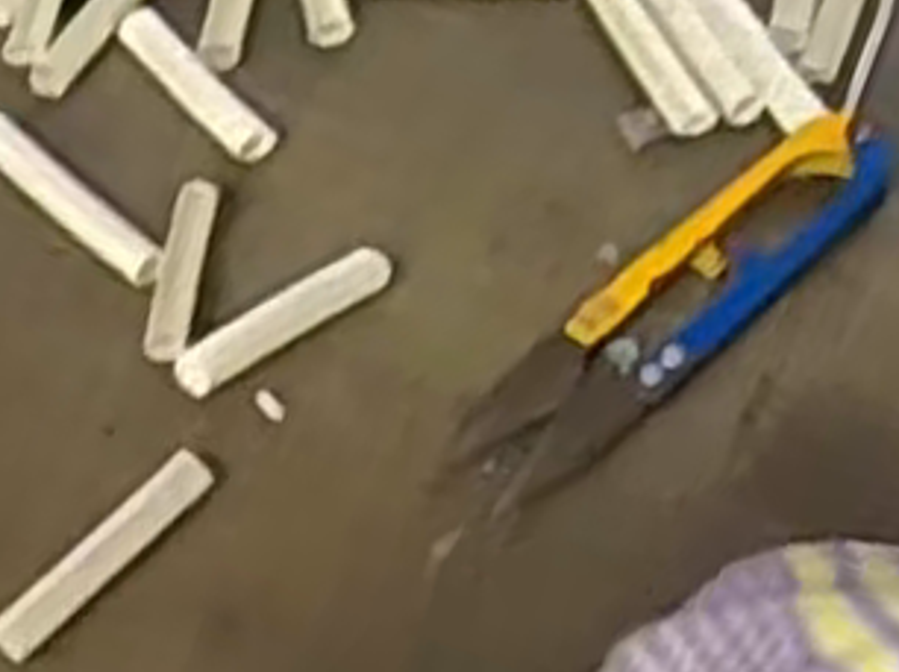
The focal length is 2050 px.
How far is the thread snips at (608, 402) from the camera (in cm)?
34.5
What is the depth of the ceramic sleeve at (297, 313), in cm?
35.2
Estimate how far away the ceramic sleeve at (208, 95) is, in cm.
38.3
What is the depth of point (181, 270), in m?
0.357
